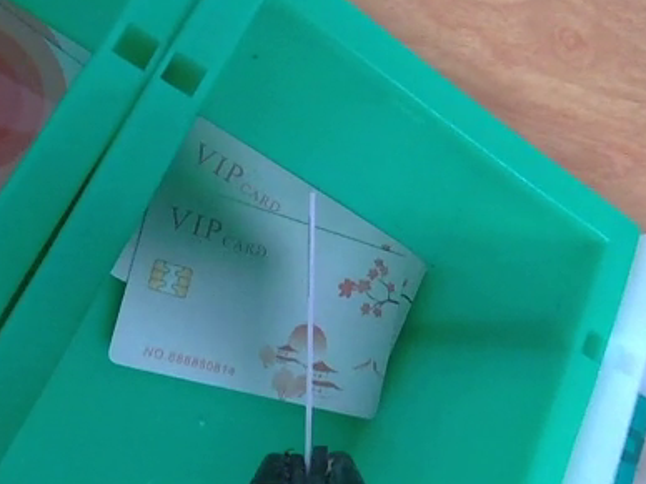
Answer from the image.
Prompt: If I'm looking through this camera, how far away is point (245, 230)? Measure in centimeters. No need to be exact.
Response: 20 cm

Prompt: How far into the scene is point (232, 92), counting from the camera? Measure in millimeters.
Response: 176 mm

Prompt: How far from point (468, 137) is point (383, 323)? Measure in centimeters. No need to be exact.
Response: 8 cm

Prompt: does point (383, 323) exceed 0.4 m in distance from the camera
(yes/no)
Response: No

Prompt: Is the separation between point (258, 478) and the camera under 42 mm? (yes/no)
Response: No

